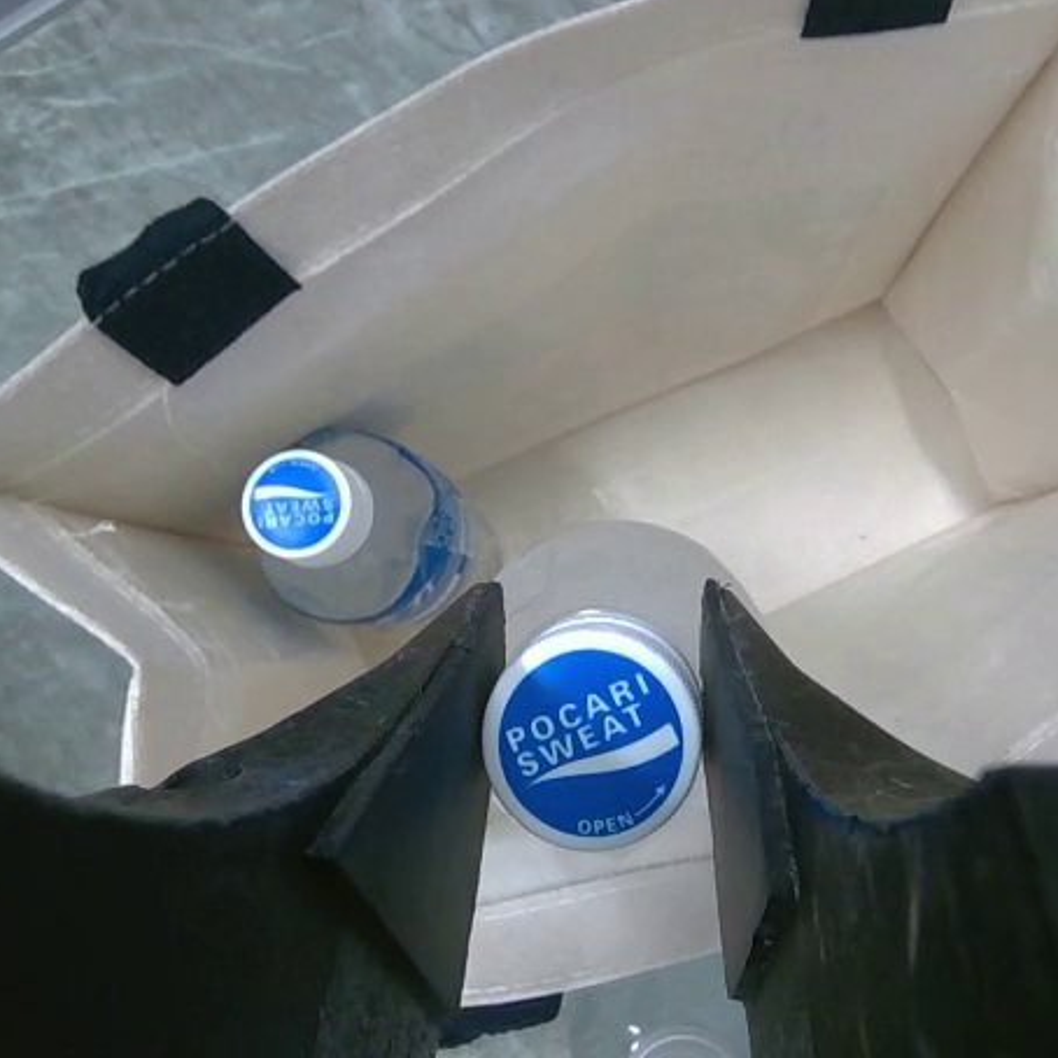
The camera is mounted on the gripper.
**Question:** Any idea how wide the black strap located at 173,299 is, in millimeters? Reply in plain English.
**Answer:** The black strap located at 173,299 has a width of 37 mm.

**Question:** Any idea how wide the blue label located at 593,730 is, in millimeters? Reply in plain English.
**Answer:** The blue label located at 593,730 has a width of 24 mm.

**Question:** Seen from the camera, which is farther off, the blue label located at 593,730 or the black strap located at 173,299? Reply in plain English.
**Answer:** Between the black strap located at 173,299 and the blue label located at 593,730, the one that lies farther from the camera is the black strap.

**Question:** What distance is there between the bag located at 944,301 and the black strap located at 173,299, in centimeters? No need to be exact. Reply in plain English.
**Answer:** The segment joining the bag located at 944,301 and the black strap located at 173,299 has a length of 30 cm.

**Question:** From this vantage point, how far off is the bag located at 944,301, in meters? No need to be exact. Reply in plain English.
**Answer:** Relative to the camera, the bag located at 944,301 sits at a depth of 0.38 m.

